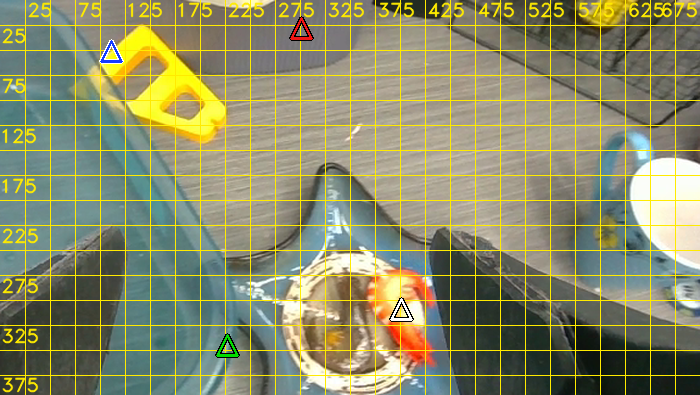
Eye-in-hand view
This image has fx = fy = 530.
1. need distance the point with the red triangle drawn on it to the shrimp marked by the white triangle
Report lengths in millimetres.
242mm
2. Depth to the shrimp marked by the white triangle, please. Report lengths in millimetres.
397mm
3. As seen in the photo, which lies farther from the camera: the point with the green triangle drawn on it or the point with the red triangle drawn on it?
The point with the red triangle drawn on it
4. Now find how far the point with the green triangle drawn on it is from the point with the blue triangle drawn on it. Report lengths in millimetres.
303mm
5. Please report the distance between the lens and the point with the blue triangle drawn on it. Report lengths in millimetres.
455mm
